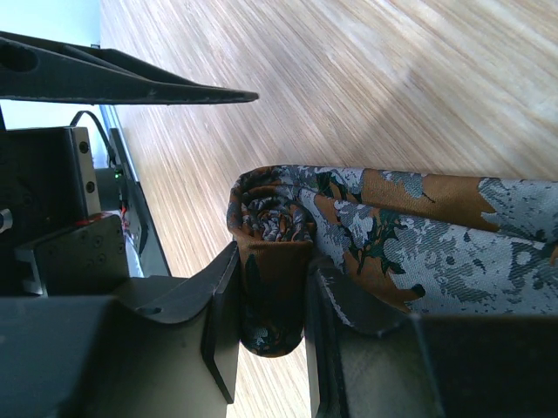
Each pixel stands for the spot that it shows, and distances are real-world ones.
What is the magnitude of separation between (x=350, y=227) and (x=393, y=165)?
0.027 metres

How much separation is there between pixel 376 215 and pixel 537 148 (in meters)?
0.046

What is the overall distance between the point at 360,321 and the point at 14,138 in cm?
15.4

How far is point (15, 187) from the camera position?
14.0cm

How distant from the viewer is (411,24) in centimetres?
10.7

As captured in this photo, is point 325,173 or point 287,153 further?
point 287,153

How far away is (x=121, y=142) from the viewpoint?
0.504m

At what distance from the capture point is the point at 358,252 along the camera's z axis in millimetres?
117

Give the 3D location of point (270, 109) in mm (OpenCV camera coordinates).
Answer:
(-5, -52, 177)

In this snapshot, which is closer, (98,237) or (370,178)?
(370,178)

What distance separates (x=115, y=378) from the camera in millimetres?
35

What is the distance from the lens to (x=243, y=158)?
0.684 ft

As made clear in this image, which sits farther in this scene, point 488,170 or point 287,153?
point 287,153

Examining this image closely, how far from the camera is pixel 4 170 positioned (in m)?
0.136

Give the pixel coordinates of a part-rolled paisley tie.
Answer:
(392, 236)

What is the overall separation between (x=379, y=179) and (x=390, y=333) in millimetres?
82

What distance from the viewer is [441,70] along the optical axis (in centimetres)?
10.1

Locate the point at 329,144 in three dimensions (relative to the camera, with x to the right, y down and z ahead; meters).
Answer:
(0.021, -0.027, 0.145)
